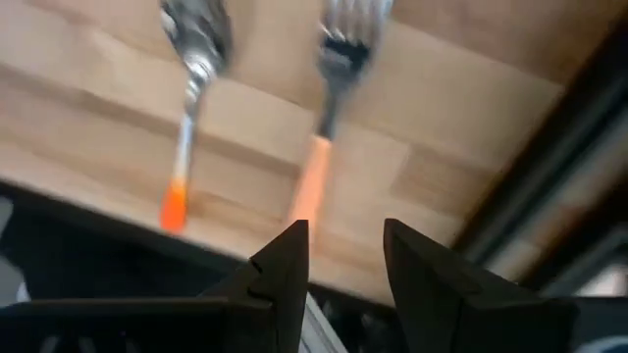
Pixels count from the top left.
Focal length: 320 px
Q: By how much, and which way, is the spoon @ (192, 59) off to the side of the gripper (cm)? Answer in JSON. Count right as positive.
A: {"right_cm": -7.7}
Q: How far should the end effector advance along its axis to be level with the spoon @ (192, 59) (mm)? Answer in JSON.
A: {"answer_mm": 81}
